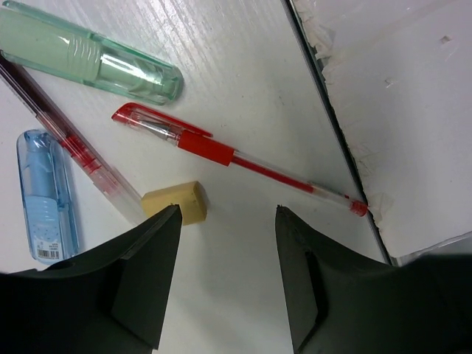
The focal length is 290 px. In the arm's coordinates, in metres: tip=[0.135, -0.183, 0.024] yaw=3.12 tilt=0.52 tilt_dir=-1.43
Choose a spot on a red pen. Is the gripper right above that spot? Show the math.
Red pen: at (182, 134)
Spot straight below the gripper: (230, 194)
Gap right in the picture ≈ -0.024 m
Gap up in the picture ≈ 0.037 m
Picture right, in the arm's axes = (cos(yaw), sin(yaw)) = (cos(3.12), sin(3.12)) = (-1.000, 0.022)
Picture up, in the arm's axes = (-sin(yaw), cos(yaw)) = (-0.022, -1.000)
Move = gap right × picture right + gap up × picture up = -0.024 × (-1.000, 0.022) + 0.037 × (-0.022, -1.000) = (0.023, -0.038) m
Goal = tip + move = (0.135, -0.183) + (0.023, -0.038) = (0.158, -0.221) m
Distance to move = √(0.023² + (-0.038)²) = 0.044 m
Lined up (within 0.02 m)? 0.044 ≥ 0.02, so no
